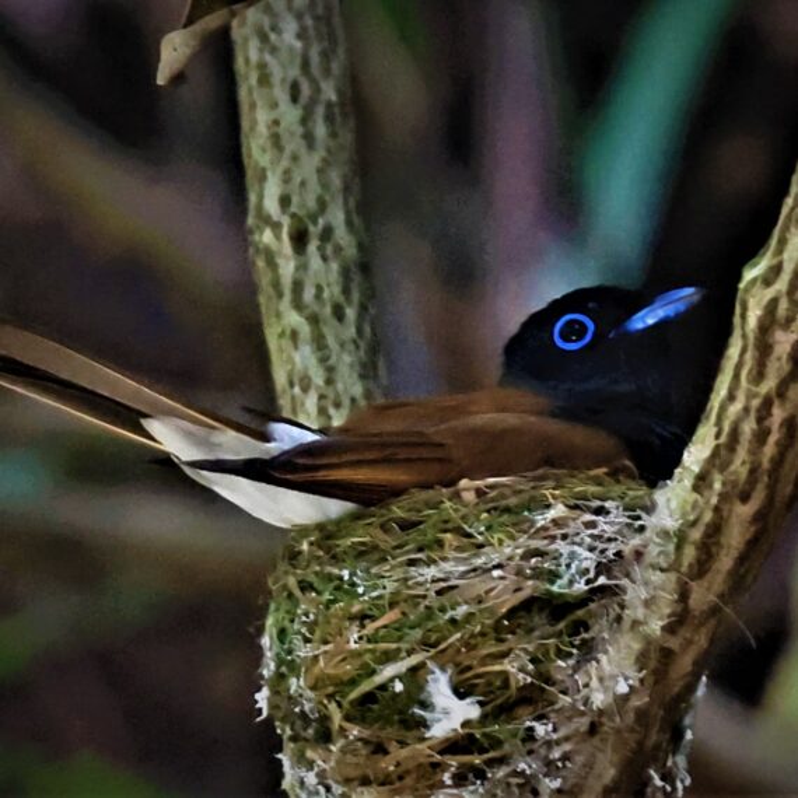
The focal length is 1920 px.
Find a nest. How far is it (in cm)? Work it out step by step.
Location: (458, 636)
Edge pixels: (279, 725), (671, 532)
Apparent span = √((671 - 279)² + (725 - 532)²) = 437 px
Actual span ≈ 8.5 cm
Depth = focal length × actual span / apparent span = 1920 × 8.5 / 437 = 37.3 cm
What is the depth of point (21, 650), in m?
0.459
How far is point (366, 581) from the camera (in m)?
0.385
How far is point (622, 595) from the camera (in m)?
0.361
